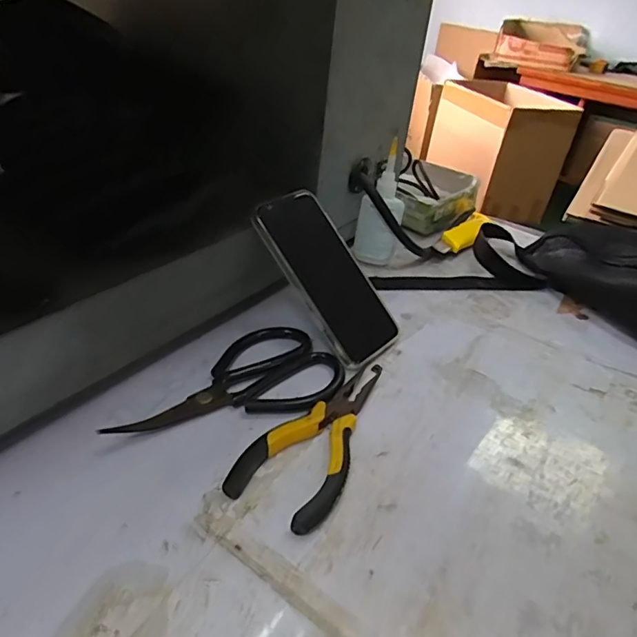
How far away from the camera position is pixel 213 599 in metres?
0.28

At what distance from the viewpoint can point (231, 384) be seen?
0.40 meters

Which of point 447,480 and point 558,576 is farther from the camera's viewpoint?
point 447,480

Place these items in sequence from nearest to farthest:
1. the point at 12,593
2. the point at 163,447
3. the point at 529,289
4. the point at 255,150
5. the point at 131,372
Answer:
the point at 12,593 → the point at 163,447 → the point at 131,372 → the point at 255,150 → the point at 529,289

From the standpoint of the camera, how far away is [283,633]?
262 mm

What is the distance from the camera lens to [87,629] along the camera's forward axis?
0.846 feet

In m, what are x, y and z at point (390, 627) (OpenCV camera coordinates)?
(0.038, 0.163, 0.271)

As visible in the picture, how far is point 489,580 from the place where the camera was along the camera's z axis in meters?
0.30

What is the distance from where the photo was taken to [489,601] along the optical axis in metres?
0.29

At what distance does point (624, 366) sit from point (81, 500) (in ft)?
1.53

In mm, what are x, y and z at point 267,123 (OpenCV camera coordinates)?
(-48, -187, 491)

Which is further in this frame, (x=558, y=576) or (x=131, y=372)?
(x=131, y=372)

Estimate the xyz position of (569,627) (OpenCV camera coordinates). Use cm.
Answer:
(13.7, 16.9, 28.0)

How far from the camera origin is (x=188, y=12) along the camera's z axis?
47.8 centimetres

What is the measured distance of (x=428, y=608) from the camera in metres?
0.28

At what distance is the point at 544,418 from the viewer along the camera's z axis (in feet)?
1.36

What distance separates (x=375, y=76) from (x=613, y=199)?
633 millimetres

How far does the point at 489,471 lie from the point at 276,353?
191 millimetres

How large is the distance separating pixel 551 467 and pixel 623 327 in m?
0.24

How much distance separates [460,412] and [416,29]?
410 mm

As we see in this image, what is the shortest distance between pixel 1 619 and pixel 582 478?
1.184ft

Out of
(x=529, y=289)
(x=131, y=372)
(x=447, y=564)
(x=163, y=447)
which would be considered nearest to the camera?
(x=447, y=564)

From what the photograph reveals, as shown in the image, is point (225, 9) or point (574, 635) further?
point (225, 9)
